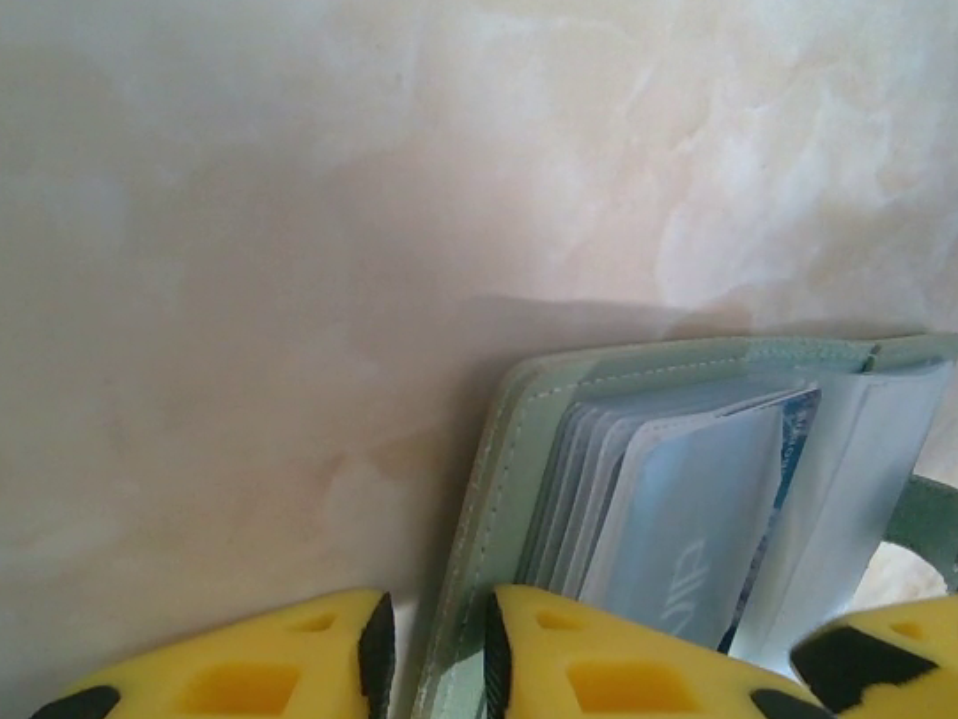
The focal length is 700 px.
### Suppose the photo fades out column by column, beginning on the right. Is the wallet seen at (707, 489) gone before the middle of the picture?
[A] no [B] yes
[B]

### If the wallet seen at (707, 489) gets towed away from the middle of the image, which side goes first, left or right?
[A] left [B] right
[B]

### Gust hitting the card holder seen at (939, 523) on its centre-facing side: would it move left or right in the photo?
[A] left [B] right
[B]

